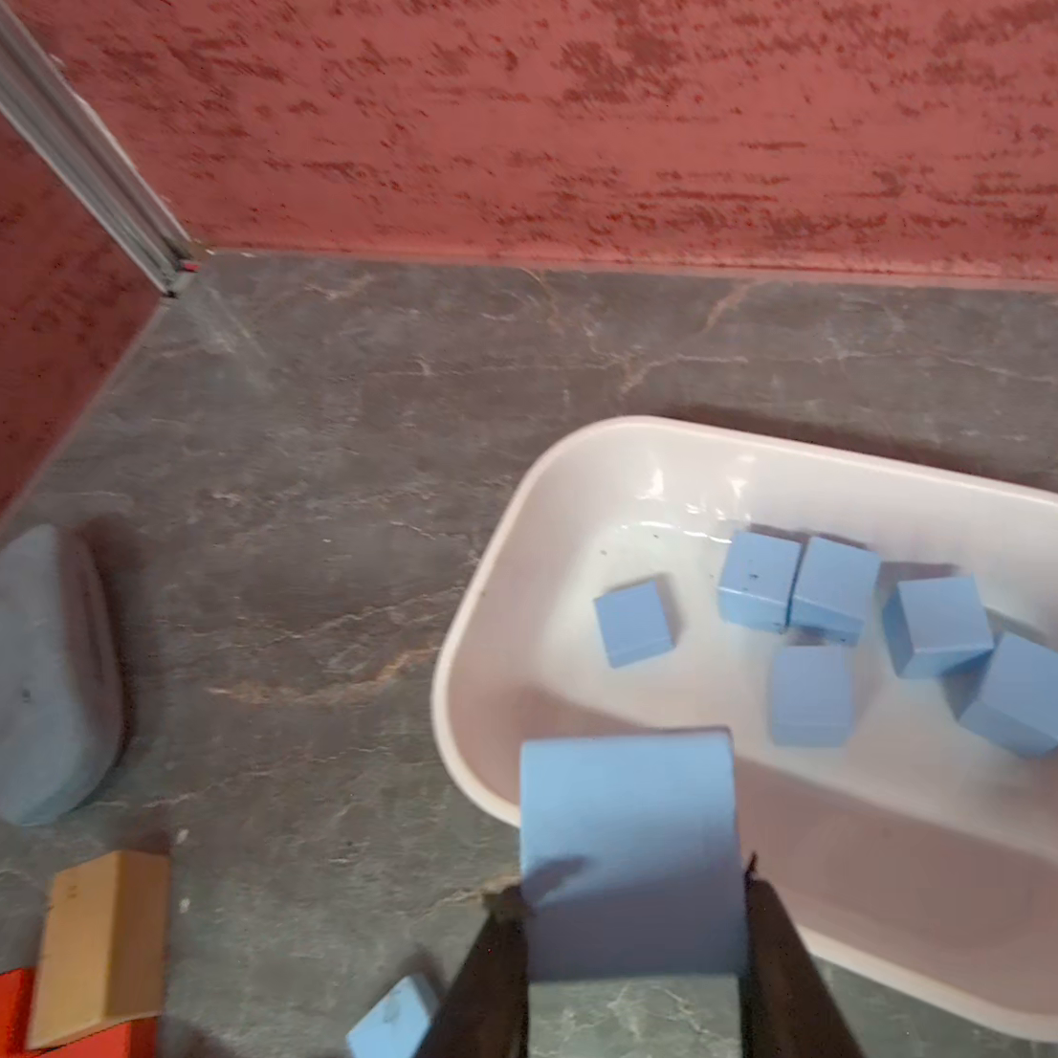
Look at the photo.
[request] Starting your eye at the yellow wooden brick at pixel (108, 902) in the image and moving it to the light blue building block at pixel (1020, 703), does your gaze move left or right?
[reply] Right
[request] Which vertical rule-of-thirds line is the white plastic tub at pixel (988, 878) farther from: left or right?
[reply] Left
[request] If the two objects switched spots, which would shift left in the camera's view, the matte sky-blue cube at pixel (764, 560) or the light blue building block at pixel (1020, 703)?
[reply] The light blue building block
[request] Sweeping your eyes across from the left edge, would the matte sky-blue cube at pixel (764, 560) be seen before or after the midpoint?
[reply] After
